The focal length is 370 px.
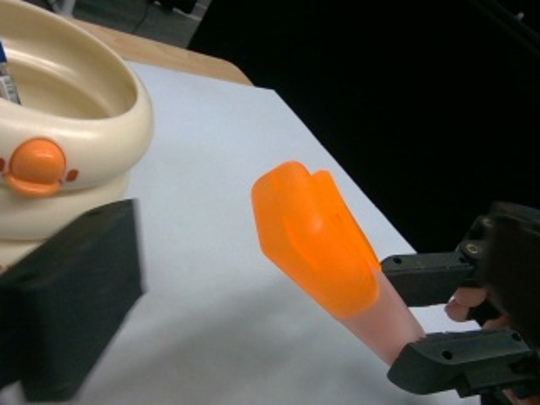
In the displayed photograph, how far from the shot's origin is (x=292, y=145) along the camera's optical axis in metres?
0.496

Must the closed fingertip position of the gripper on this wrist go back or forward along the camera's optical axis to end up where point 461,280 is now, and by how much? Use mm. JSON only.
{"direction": "forward", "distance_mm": 36}

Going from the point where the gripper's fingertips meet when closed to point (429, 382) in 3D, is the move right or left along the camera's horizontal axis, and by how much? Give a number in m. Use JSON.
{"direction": "right", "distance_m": 0.040}

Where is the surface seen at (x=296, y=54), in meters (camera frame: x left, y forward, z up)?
(-0.095, 1.322, 0.534)

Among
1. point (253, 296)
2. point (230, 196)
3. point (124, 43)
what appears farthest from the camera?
point (124, 43)

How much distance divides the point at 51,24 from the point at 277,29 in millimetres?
1315

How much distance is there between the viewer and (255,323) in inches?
10.05

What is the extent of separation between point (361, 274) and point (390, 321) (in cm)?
2.5

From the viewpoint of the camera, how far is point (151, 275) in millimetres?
232

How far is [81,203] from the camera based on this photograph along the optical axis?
0.534 ft

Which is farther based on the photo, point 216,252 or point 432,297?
point 216,252

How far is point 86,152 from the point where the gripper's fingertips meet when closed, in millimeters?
90

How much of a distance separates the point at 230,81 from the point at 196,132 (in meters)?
0.224

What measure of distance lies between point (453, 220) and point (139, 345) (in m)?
1.054

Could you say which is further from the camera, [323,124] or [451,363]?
[323,124]

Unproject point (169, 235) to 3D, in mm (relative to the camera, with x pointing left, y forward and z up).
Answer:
(72, 263, -24)

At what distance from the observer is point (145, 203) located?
27.1cm

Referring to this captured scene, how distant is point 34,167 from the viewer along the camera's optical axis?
0.421ft

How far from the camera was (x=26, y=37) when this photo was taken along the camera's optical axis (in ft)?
0.595

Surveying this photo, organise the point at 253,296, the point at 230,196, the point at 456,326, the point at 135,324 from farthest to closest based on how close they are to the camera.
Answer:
the point at 456,326, the point at 230,196, the point at 253,296, the point at 135,324

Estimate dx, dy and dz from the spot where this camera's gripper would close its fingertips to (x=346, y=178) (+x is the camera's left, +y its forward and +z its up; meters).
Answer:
(-0.099, 0.415, 0.043)

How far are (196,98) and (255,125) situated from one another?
0.083m

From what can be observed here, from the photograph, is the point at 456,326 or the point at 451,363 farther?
the point at 456,326

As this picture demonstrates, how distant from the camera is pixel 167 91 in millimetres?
399

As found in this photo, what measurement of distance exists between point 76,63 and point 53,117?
79 millimetres

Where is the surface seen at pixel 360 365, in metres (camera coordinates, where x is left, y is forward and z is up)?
(-0.071, 0.287, -0.129)

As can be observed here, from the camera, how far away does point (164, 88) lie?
40.0cm
